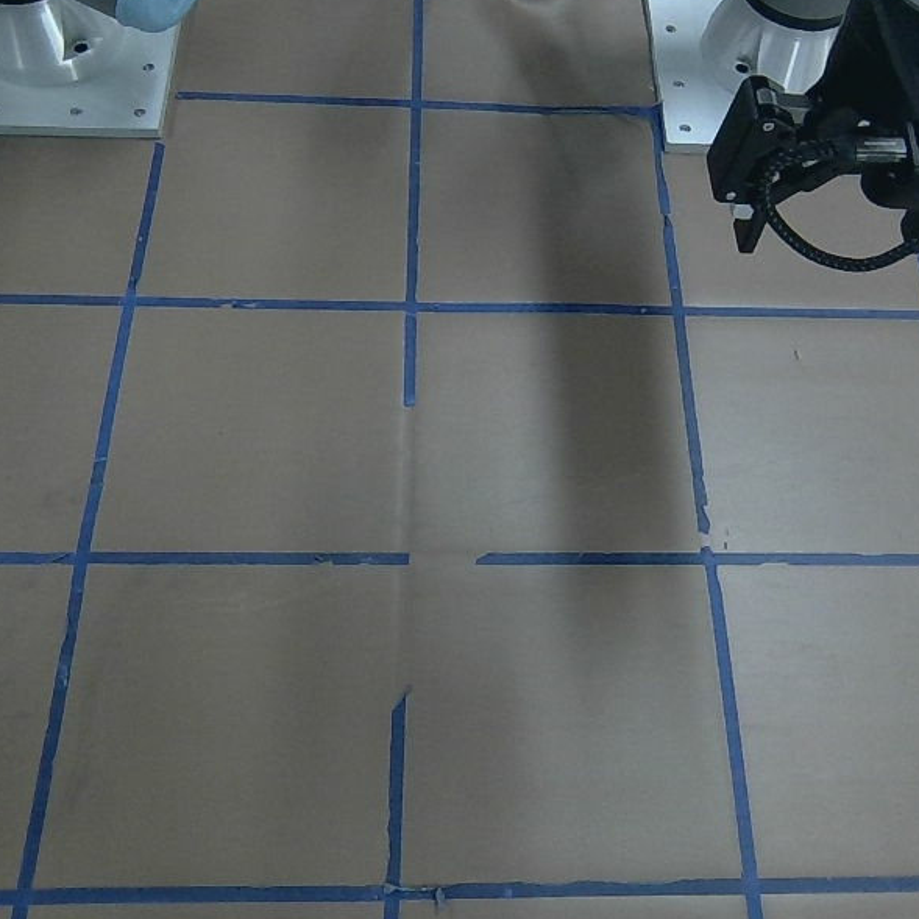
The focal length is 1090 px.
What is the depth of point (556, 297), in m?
0.99
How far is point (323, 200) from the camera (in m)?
1.03
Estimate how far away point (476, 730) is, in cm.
79.0
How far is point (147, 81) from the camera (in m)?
1.08
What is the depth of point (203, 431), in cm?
90.2
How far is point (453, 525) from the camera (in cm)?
86.8
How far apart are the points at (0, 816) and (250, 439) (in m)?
0.33
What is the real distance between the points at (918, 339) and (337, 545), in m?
0.55
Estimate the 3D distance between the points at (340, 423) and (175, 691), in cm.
24.7
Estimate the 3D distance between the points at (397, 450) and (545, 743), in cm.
26.2
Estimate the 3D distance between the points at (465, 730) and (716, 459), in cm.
30.5
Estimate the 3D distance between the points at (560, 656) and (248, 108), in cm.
62.2
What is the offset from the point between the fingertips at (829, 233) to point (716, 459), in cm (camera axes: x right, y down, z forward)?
0.7, 14.0, 32.6
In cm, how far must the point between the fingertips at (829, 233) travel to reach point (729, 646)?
37.4
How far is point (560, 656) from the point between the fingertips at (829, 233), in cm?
39.4
